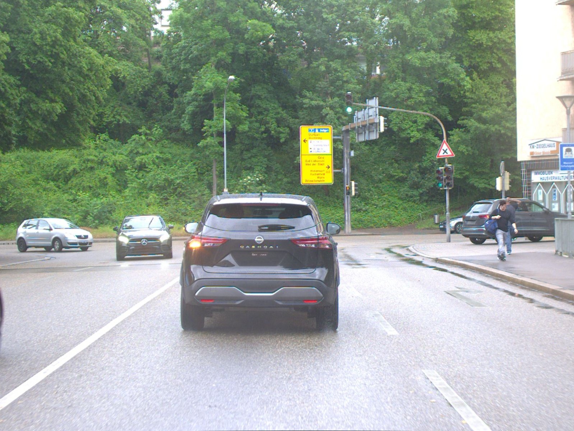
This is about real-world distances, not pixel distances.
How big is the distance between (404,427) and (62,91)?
35212 mm

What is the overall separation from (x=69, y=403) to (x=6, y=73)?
3108 centimetres

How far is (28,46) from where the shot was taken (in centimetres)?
4102

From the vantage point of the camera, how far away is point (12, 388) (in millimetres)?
9813

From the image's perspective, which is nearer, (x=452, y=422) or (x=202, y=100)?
(x=452, y=422)

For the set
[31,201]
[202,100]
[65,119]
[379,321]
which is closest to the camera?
[379,321]

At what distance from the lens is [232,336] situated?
43.8 feet

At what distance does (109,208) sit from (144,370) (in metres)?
65.5

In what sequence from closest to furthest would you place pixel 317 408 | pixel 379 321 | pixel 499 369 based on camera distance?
1. pixel 317 408
2. pixel 499 369
3. pixel 379 321

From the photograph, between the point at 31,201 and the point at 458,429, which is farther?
the point at 31,201

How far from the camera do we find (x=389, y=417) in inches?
338

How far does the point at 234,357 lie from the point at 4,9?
30488 mm

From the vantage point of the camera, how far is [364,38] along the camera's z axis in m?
79.5

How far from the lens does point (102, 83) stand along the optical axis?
4216cm

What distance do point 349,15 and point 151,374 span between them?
7009cm

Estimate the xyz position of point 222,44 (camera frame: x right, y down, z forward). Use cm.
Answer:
(-399, -1055, 7630)

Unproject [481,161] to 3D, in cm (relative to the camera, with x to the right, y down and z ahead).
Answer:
(1256, -344, 7928)

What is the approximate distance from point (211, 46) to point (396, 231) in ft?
53.5

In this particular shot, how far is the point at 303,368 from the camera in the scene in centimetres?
1107

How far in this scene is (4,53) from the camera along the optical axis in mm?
39209

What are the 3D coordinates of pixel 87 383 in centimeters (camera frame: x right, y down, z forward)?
(-164, 138, 1014)

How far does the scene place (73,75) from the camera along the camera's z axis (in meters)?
41.8

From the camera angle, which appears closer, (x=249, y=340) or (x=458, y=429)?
(x=458, y=429)
